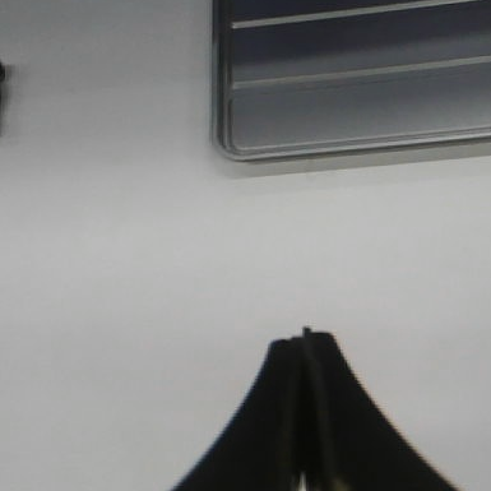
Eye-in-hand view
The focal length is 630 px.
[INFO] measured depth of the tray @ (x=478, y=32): 35.3 cm
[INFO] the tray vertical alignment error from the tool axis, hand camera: up 4.1 cm
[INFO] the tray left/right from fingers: right 9.9 cm
